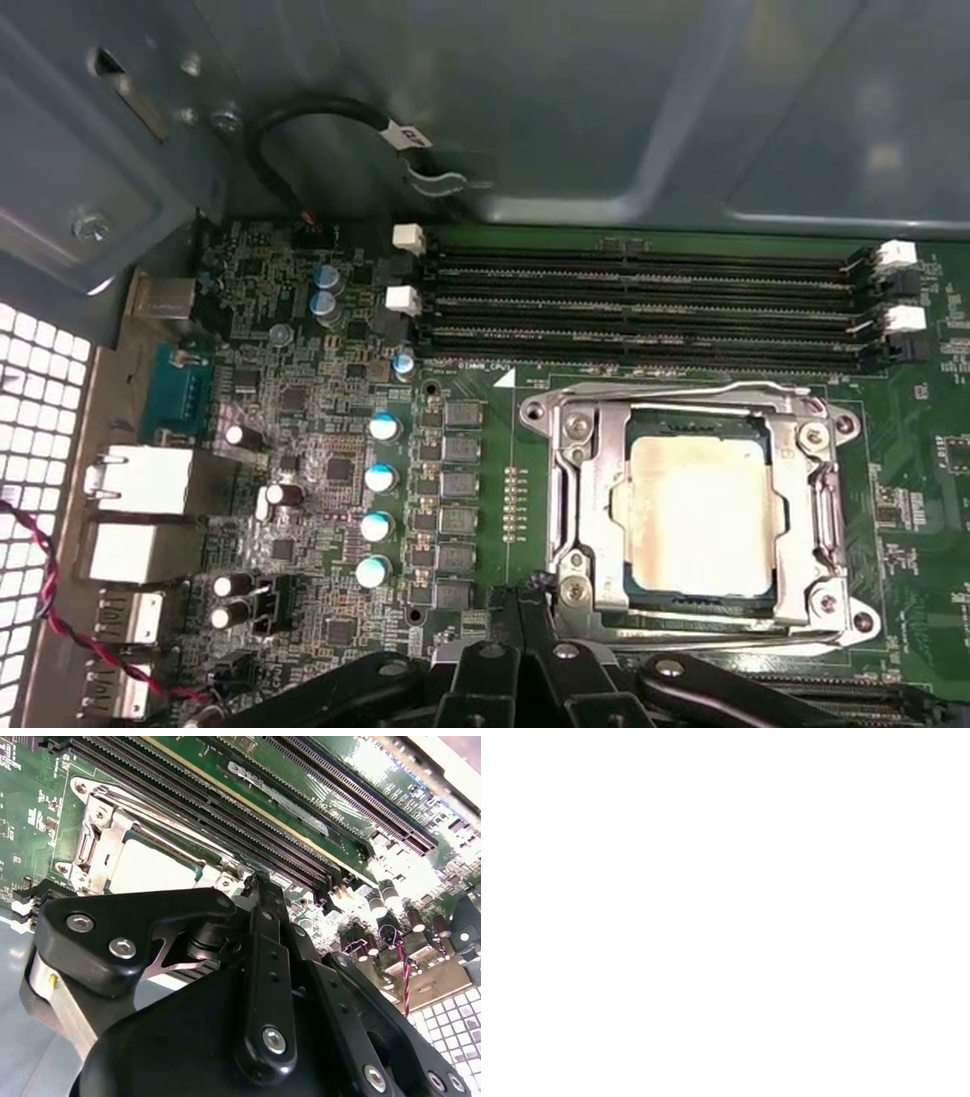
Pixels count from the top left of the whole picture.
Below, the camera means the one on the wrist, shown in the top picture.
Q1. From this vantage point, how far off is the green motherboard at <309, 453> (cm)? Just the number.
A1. 18.5

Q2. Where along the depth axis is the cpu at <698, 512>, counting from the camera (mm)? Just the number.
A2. 170

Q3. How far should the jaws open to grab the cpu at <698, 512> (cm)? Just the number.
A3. 4.5

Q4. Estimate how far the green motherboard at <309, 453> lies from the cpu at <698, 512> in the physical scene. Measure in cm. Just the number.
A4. 11.7

